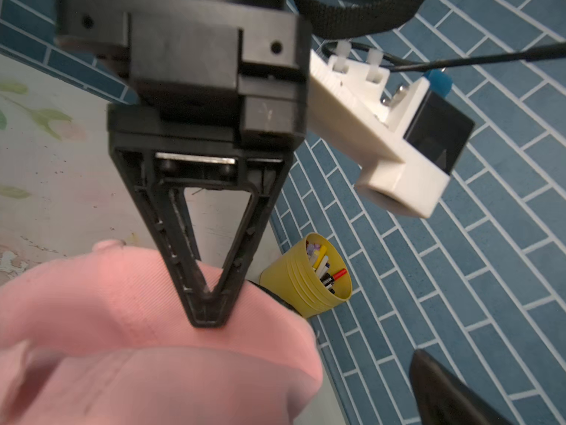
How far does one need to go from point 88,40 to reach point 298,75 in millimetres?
58

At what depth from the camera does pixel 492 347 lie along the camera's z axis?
0.38m

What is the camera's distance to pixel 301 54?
75 mm

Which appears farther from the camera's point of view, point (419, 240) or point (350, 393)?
point (350, 393)

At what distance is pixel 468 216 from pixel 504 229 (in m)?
0.05

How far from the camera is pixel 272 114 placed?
0.255 feet

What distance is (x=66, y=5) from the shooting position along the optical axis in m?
0.07

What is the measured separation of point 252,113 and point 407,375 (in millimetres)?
527

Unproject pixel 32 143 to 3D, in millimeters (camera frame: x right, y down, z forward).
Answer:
(-347, -89, 341)

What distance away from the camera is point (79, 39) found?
0.218 ft

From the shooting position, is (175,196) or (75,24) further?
(175,196)

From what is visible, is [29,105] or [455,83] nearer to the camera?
[29,105]

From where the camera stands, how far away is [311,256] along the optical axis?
44.2 centimetres

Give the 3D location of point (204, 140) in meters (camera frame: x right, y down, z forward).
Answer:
(-0.028, -0.024, 0.091)

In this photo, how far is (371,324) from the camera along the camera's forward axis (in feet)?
1.63

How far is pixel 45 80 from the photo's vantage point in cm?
41.8

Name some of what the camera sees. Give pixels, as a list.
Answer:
- cap (113, 355)

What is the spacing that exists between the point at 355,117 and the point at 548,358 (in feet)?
1.54
